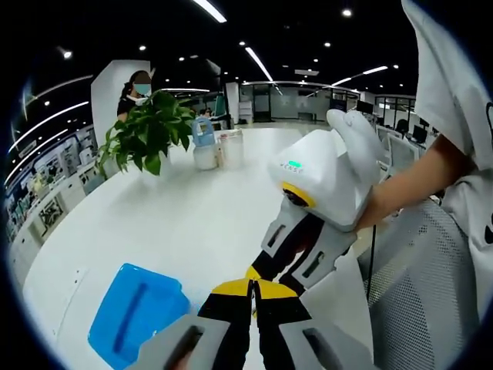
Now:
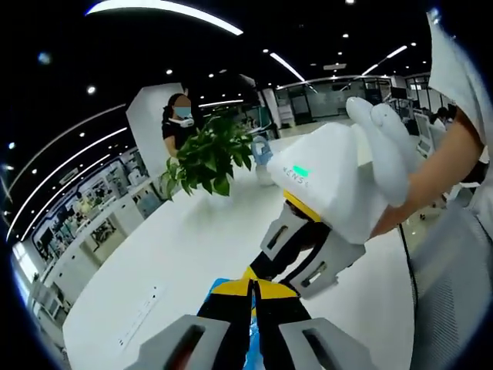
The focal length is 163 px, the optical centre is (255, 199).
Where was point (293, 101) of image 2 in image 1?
[256, 98]
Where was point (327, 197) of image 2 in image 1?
moved
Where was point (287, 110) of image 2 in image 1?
[248, 106]
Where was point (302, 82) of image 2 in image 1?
[269, 81]
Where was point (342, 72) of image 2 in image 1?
[312, 79]
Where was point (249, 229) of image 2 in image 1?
[173, 212]
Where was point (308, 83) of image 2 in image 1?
[275, 84]
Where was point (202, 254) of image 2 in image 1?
[122, 237]
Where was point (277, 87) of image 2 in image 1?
[243, 82]
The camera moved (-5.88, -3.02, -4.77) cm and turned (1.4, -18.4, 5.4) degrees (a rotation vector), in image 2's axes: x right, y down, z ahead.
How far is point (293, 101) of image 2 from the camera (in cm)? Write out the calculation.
Same point in image 1: (256, 98)
Lens distortion: too large to triangulate
Depth by eye ≈ 509.1 cm
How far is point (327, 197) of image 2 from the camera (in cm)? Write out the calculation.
Same point in image 1: it moved, so can't triangulate
Depth by eye ≈ 6.7 cm
